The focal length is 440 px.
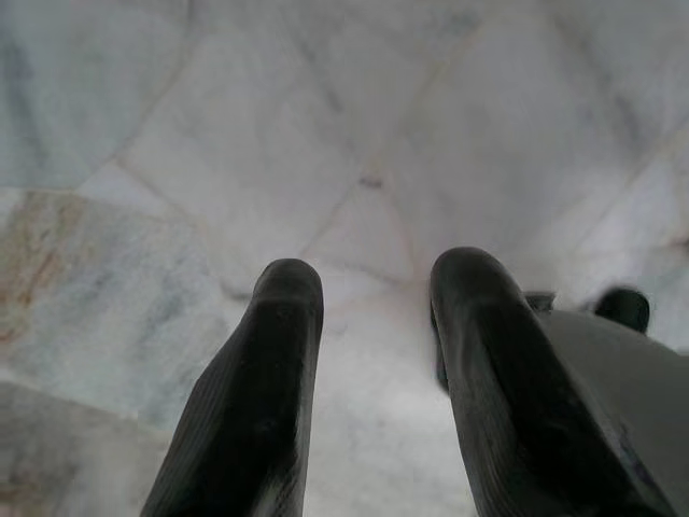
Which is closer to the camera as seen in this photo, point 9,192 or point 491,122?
point 491,122

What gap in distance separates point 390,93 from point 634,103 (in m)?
0.337

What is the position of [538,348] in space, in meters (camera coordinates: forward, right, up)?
(0.064, 0.028, -0.013)

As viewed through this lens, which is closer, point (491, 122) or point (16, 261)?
point (491, 122)

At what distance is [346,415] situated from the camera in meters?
0.665

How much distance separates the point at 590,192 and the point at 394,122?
0.958 ft

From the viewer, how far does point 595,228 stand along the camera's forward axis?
0.612 meters

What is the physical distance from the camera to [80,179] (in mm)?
680

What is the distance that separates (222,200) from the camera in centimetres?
65.6

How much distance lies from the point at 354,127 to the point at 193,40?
0.274 m

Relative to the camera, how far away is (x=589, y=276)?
0.618 m

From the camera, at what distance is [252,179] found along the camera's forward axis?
2.124 ft

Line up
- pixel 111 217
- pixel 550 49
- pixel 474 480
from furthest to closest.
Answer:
pixel 111 217
pixel 550 49
pixel 474 480

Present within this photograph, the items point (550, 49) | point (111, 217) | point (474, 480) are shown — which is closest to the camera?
point (474, 480)

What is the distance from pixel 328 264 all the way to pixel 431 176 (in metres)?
0.195

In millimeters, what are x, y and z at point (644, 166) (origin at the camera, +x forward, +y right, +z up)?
(604, 412, 131)

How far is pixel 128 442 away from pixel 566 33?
0.902m

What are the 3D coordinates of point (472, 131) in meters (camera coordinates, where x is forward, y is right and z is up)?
(0.616, 0.175, 0.182)

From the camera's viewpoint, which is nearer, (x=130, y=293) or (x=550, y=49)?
(x=550, y=49)

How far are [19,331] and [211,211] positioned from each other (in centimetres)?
38.2

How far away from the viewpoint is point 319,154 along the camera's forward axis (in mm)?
634

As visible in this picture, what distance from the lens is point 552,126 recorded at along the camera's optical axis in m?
0.608

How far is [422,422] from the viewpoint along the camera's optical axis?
655 millimetres
